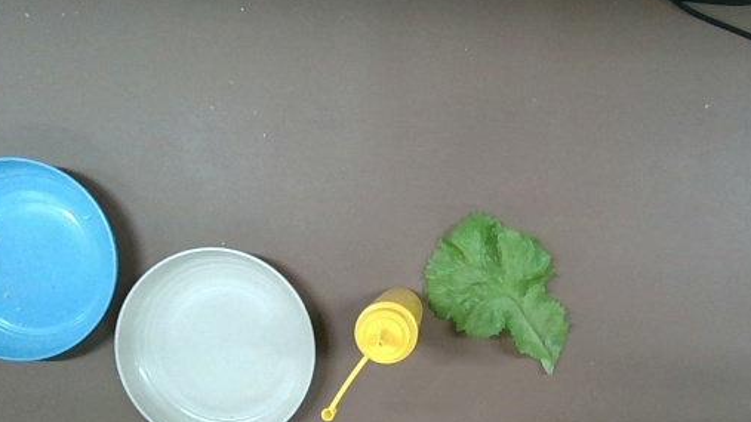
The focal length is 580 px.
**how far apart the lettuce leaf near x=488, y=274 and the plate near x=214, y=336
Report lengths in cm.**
28.1 cm

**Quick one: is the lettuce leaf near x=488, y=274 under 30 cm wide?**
yes

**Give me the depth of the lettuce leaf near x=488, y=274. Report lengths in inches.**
21.9 in

